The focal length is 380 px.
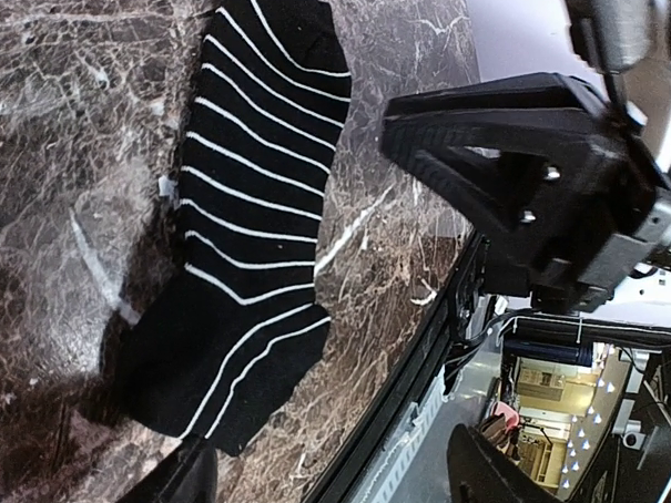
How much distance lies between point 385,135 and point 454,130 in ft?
0.088

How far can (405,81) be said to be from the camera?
0.243 m

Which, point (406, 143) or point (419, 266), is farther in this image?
point (419, 266)

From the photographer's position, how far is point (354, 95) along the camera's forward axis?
19.0 cm

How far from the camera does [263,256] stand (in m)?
0.141

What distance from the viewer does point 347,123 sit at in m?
0.188

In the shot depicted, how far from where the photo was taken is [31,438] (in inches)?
2.81

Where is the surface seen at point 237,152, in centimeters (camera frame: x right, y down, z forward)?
(-3.3, -3.4, 12.4)

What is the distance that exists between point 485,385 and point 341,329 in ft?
1.646

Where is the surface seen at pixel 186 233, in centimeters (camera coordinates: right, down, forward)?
(-4.6, -0.6, 11.3)

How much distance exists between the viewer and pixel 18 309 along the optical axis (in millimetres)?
71

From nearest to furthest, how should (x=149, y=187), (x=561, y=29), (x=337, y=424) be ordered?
(x=149, y=187)
(x=337, y=424)
(x=561, y=29)

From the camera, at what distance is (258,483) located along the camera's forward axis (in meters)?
0.150

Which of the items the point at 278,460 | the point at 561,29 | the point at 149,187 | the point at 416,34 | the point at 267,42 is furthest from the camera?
the point at 561,29

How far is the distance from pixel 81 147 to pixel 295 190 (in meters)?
0.087

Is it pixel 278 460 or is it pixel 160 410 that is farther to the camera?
pixel 278 460

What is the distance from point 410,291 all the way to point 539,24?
1.434 feet

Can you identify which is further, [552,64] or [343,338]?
[552,64]

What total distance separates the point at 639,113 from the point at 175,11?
0.541 ft

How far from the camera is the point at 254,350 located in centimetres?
13.7

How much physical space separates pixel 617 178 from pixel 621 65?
3.9cm

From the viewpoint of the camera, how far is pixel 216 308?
12.1cm

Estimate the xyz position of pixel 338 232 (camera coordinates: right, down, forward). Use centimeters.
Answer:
(0.2, -1.0, 18.8)
